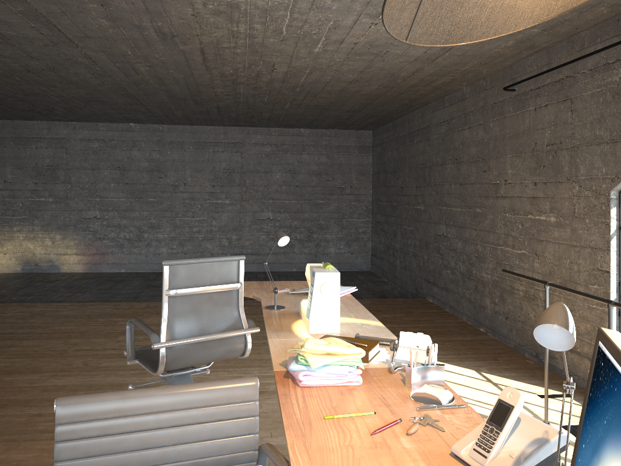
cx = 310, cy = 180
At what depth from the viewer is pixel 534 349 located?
436 cm

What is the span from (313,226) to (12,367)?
20.4 feet

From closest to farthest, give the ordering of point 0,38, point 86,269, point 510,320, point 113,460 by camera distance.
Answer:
point 113,460, point 0,38, point 510,320, point 86,269

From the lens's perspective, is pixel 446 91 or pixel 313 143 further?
pixel 313 143

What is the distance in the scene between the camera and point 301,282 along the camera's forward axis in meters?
3.63

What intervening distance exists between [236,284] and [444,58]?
2889 mm

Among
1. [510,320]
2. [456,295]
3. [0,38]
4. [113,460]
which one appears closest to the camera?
[113,460]

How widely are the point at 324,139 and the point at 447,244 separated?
4110 mm

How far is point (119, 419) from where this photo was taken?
4.15 feet

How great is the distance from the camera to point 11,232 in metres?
9.11

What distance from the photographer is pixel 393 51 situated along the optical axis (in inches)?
174

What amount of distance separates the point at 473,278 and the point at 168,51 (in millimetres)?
3704

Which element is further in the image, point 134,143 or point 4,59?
point 134,143

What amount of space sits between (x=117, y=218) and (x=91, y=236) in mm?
525

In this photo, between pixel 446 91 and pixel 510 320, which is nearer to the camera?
pixel 510 320

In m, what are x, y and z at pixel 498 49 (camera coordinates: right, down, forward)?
(1.51, -1.06, 4.30)

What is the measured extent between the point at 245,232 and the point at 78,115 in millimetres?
3376

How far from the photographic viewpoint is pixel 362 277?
29.8ft

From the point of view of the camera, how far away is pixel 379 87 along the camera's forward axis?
5.88 metres

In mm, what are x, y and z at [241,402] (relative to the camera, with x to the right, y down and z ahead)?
(-177, 565, 1366)

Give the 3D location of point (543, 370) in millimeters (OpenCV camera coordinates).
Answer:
(1798, 1460, 4128)

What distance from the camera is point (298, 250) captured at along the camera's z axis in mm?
9727

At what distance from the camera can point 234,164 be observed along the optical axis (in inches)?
378
